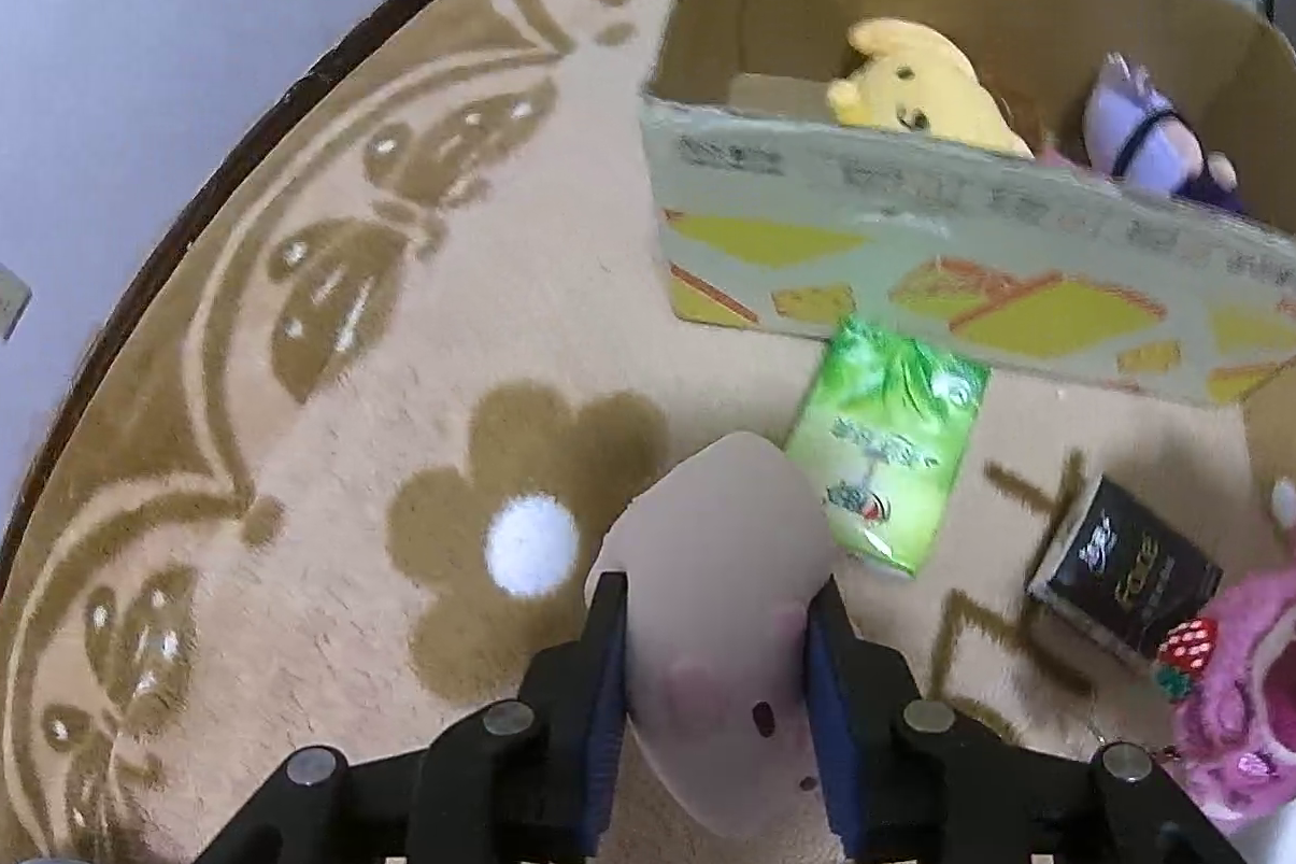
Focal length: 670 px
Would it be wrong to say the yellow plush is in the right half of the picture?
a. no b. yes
a.

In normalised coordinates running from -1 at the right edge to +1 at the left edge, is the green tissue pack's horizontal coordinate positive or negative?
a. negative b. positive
a.

